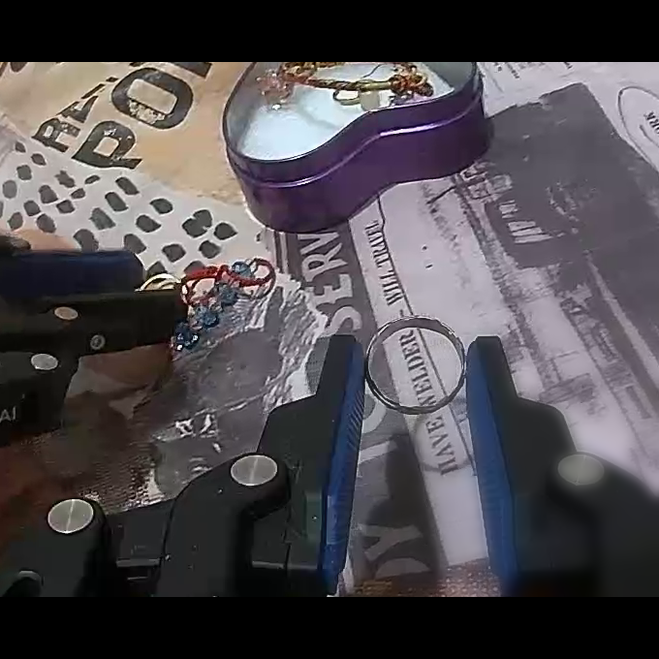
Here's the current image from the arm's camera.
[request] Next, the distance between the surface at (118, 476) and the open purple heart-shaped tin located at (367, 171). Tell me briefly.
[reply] ~13.4 centimetres
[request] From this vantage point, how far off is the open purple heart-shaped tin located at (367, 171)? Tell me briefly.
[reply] Depth: 20.9 centimetres.
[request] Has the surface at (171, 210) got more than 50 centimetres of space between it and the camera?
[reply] nope
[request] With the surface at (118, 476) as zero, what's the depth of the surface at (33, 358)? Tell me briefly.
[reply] Close to -3.4 centimetres.
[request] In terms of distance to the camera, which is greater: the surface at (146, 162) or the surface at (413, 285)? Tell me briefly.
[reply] That would be the surface at (146, 162).
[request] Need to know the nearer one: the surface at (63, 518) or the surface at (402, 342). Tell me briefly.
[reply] The surface at (63, 518) is in front.
